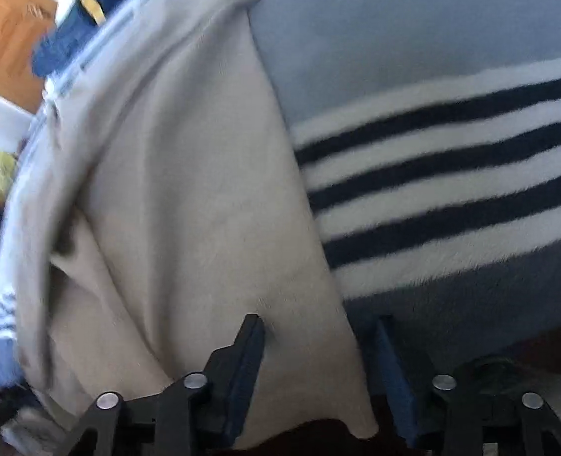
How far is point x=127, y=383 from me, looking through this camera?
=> 153 millimetres from the camera.
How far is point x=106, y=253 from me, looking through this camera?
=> 185 millimetres from the camera.
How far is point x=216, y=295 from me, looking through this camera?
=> 141 millimetres from the camera.
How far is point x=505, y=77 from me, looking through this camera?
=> 103 millimetres from the camera.
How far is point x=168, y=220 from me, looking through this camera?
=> 167 millimetres from the camera.
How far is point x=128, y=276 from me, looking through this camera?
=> 174 millimetres from the camera.
